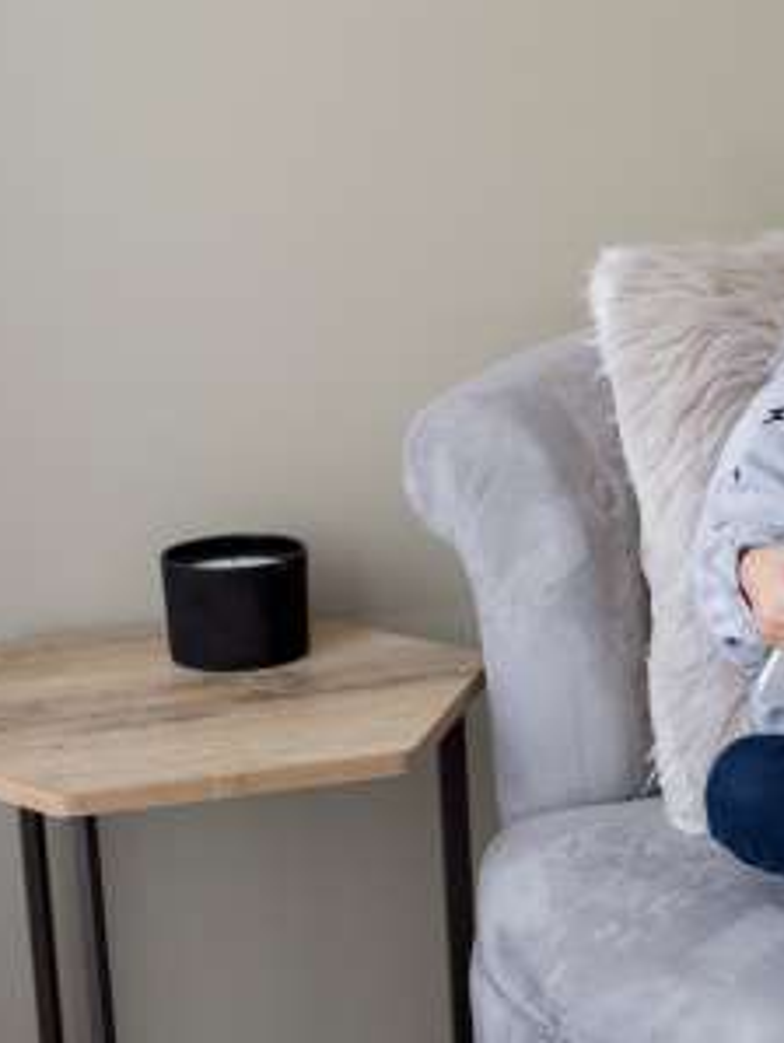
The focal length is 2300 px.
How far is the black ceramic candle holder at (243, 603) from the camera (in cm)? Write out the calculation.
Opposite edges: (163, 602), (309, 602)
Actual size: about 12.6 cm
Apparent size = 309 - 163 = 146 px
Distance from the camera = focal length * actual size / apparent size = 2300 * 12.6 / 146 = 198.5 cm
